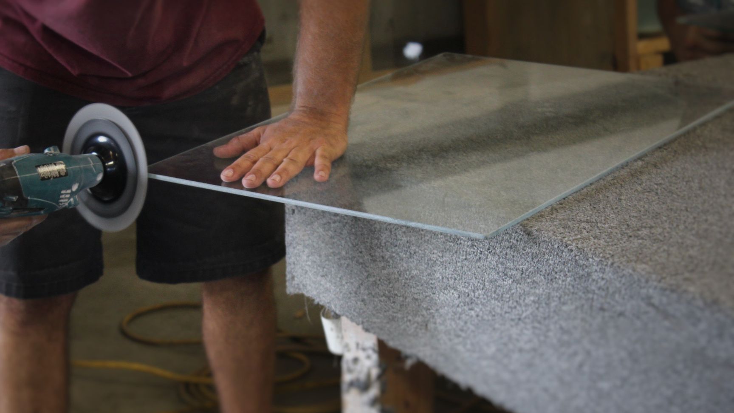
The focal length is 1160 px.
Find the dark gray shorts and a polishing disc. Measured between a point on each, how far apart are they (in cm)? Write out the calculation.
Dark gray shorts: pixel (166, 210), depth ≈ 185.5 cm
Polishing disc: pixel (125, 154), depth ≈ 168.1 cm
Offset in the image plane ≈ 8.0 cm
Depth offset = 185.5 - 168.1 = 17.4 cm
Total distance = √(offset in the image plane² + depth offset²) = √(8.0² + 17.4²) = 19.2 cm
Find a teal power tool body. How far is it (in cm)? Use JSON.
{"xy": [31, 184], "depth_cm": 152.3}
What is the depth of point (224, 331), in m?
2.35
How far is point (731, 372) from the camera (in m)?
1.33
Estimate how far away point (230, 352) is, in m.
2.43
